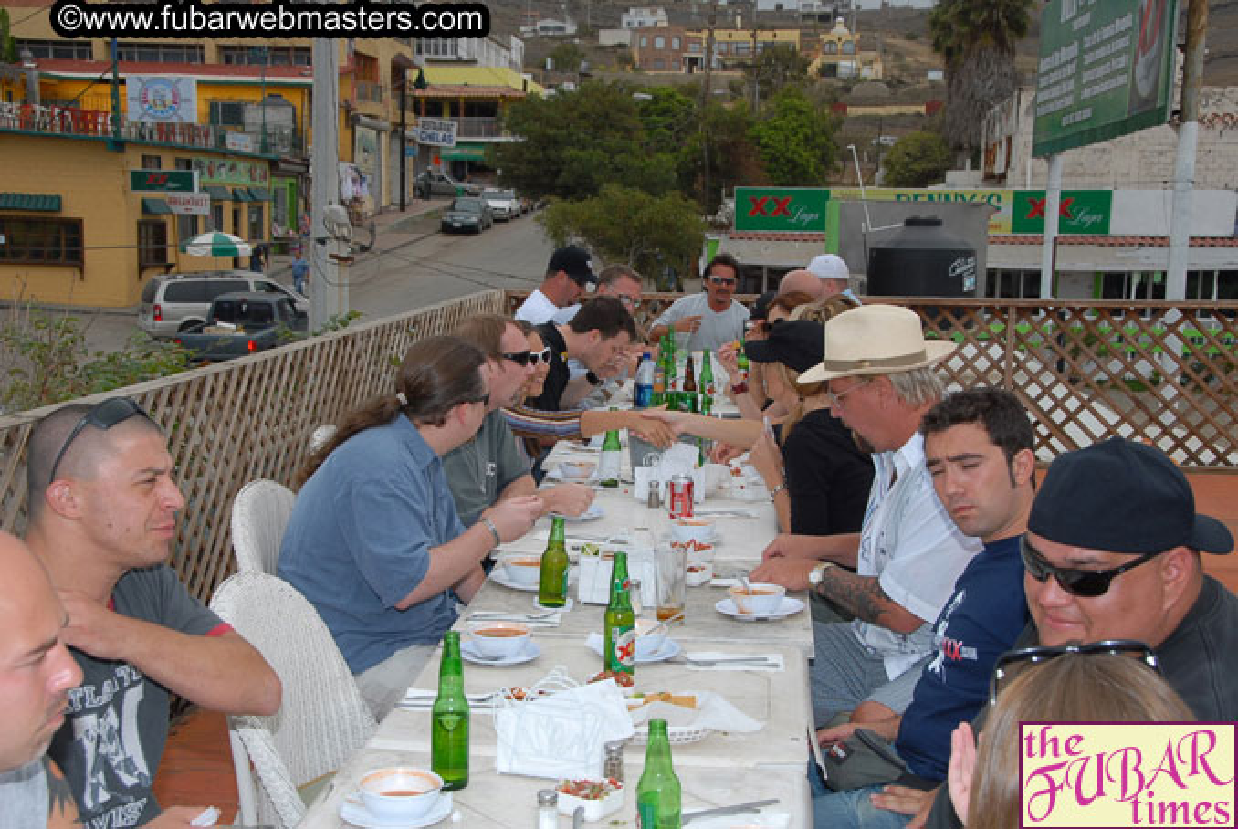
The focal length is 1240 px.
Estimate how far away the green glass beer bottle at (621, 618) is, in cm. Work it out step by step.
Endpoints: (621, 551), (618, 682)
Actual size ≈ 27.9 cm
Size in the image = √((621 - 618)² + (682 - 551)²) = 131 px
Distance = focal length × actual size / size in the image = 1240 × 27.9 / 131 = 264.1 cm
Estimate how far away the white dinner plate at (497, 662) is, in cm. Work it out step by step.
Endpoints: (461, 655), (541, 654)
Actual size ≈ 17.6 cm
Size in the image = √((541 - 461)² + (655 - 654)²) = 80 px
Distance = focal length × actual size / size in the image = 1240 × 17.6 / 80 = 272.8 cm
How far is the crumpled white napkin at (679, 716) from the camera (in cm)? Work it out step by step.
Endpoints: (630, 711), (762, 723)
Actual size ≈ 25.4 cm
Size in the image = √((762 - 630)² + (723 - 711)²) = 133 px
Distance = focal length × actual size / size in the image = 1240 × 25.4 / 133 = 236.8 cm
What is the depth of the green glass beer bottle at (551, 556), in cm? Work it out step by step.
Endpoints: (558, 516), (551, 608)
Actual size ≈ 24.2 cm
Size in the image = √((558 - 551)² + (608 - 516)²) = 92 px
Distance = focal length × actual size / size in the image = 1240 × 24.2 / 92 = 326.2 cm
